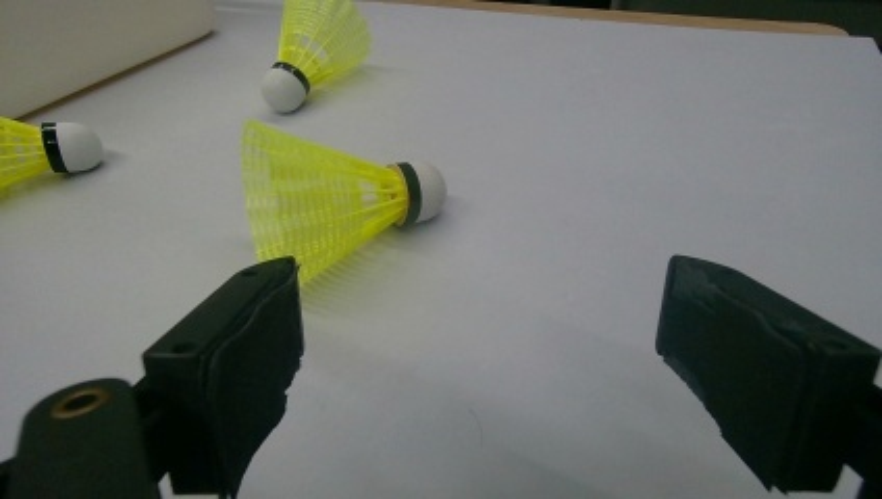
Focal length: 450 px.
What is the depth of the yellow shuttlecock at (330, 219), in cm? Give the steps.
True size ≈ 4.5 cm
Edge pixels: (317, 273), (347, 154)
Size in the image = √((347 - 317)² + (273 - 154)²) = 123 px
Depth = focal length · true size / size in the image = 450 · 4.5 / 123 = 16.5 cm
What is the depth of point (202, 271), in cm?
18.8
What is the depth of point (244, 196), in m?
0.227
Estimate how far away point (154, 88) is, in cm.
33.5
